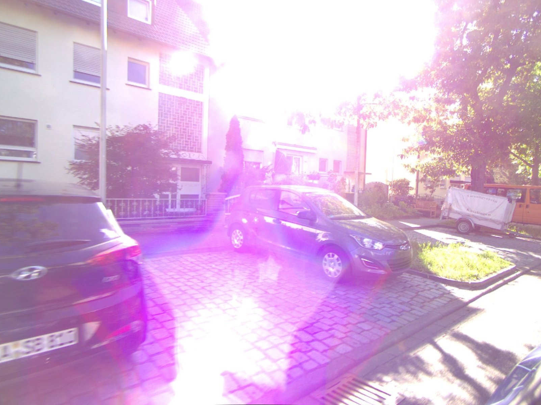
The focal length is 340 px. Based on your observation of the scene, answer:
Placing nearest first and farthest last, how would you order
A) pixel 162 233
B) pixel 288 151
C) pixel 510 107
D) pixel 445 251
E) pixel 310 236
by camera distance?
pixel 310 236 < pixel 445 251 < pixel 162 233 < pixel 510 107 < pixel 288 151

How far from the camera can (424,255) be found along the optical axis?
7.14 m

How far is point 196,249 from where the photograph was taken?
7004 mm

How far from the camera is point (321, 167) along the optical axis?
20.7m

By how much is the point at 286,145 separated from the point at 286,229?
12.3 metres

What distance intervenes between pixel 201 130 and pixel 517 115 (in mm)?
12979

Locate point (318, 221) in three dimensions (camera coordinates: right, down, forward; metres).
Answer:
(0.82, 0.32, 5.84)

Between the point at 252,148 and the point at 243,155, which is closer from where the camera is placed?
the point at 243,155

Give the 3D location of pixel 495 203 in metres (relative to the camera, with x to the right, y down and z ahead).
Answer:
(8.13, 0.02, 12.47)

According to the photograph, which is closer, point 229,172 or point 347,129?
point 229,172

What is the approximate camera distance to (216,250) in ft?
23.6

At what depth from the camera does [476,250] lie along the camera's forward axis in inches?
319

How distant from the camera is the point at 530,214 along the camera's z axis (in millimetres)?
15291

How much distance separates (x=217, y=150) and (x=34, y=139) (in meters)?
7.07

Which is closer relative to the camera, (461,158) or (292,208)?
(292,208)

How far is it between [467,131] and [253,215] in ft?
39.5

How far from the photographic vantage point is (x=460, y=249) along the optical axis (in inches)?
329

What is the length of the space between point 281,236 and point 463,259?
3.68 metres

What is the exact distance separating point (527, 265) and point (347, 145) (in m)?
15.3

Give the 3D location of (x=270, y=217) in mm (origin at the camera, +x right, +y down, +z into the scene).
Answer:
(-9, 295, 6669)

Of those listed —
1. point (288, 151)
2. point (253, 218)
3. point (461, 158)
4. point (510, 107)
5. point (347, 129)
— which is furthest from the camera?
point (347, 129)

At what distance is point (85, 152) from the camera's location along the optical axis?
28.3 feet

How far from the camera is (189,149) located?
46.9 feet
